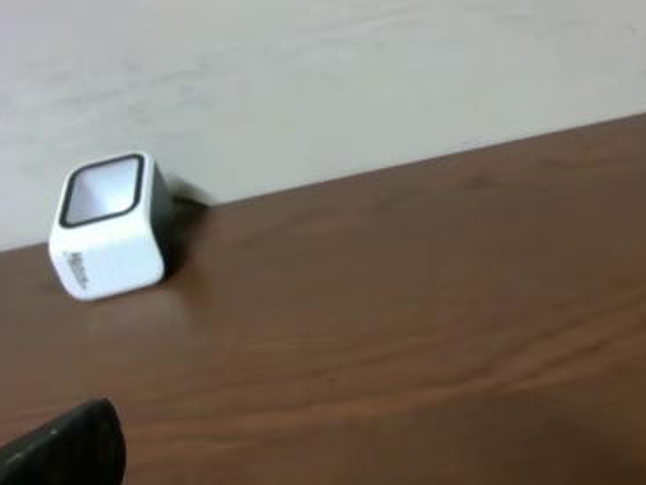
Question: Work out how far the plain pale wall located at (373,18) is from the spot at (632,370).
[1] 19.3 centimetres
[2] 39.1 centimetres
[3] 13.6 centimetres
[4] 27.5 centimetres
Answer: 2

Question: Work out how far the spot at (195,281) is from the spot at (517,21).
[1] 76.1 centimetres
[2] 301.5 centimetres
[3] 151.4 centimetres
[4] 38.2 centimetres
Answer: 4

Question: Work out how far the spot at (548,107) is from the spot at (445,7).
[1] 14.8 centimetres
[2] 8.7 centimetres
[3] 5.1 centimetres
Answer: 1

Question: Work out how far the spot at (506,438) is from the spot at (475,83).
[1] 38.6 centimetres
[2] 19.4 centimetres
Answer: 1

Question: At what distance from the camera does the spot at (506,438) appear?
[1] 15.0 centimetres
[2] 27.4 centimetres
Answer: 2

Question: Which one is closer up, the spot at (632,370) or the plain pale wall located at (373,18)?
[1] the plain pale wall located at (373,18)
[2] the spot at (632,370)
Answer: 2

